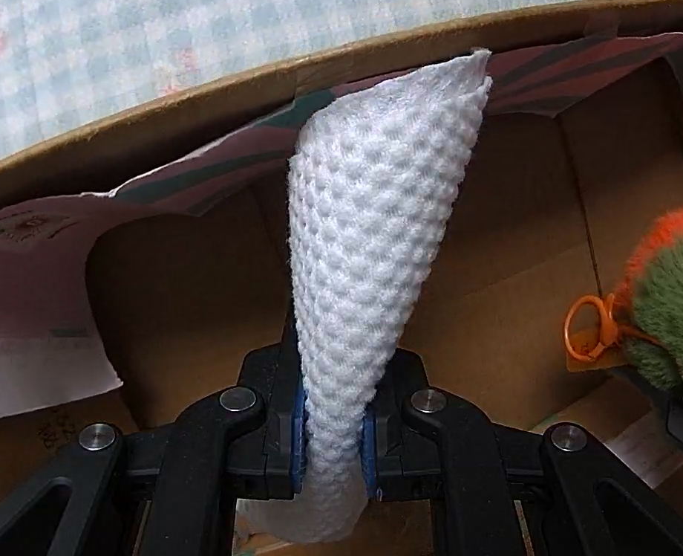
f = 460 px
Looking through the camera, the white waffle-weave cloth at pixel (378,218) is about 2.8 in away.
The distance from the camera to the spot at (549,207) is 7.2 in.
For the spot at (276,520) versus the spot at (86,443), closer to the camera is the spot at (86,443).
A straight line from the white waffle-weave cloth at pixel (378,218) to the spot at (549,207) would be 5.5 in long.
Of the spot at (513,376) and the spot at (122,56), the camera is closer to the spot at (122,56).
